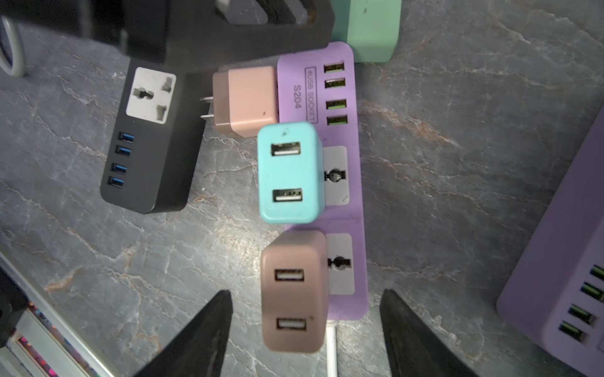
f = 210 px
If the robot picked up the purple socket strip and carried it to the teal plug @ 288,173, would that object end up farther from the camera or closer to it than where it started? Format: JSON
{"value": "closer"}
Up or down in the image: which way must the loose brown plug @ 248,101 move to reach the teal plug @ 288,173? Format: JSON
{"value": "down"}
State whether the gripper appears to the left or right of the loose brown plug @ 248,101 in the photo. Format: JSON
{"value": "right"}
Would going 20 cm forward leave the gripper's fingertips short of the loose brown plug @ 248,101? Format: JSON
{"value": false}
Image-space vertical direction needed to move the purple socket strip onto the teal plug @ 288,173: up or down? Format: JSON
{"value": "down"}
